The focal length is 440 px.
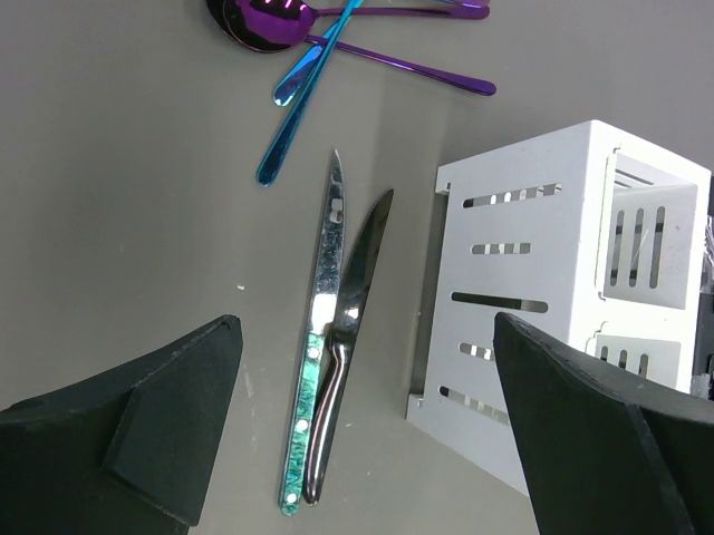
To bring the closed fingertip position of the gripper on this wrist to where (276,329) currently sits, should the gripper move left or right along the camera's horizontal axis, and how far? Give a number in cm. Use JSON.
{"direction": "left", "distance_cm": 5.5}

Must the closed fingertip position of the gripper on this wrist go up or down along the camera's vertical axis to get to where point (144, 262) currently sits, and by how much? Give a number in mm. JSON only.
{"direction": "up", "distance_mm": 22}

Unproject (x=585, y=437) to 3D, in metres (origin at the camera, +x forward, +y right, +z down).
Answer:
(0.086, 0.044, 0.034)

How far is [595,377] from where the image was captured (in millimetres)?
89

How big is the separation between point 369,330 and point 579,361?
0.210m

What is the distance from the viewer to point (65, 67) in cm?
22.5

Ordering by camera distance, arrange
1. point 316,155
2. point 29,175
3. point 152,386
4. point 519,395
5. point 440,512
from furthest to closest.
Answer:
point 440,512
point 316,155
point 29,175
point 519,395
point 152,386

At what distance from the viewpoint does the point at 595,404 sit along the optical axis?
82mm

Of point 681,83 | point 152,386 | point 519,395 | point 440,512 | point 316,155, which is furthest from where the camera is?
point 681,83

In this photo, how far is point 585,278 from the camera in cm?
20.8

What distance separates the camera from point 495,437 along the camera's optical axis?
0.775 ft

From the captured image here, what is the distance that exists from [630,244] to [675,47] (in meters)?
0.317

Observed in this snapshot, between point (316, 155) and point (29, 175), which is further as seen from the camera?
point (316, 155)

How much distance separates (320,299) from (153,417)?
195mm

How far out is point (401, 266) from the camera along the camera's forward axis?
1.026 feet

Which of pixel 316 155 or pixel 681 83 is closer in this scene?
pixel 316 155

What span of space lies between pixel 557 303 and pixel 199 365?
0.171m

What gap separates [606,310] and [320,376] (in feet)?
0.565

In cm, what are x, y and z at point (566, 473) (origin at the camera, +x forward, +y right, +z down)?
(9.4, 4.4, 4.5)

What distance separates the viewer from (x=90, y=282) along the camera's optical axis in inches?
9.12

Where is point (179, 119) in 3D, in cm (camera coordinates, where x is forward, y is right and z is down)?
(24.9, -10.5, -8.5)

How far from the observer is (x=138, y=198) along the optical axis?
9.47 inches

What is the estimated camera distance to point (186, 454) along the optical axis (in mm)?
106

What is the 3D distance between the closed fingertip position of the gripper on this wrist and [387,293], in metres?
0.160

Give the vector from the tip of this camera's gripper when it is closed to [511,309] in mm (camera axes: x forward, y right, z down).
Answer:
(91, 81, 4)

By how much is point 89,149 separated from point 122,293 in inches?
3.10

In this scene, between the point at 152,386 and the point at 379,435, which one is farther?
the point at 379,435
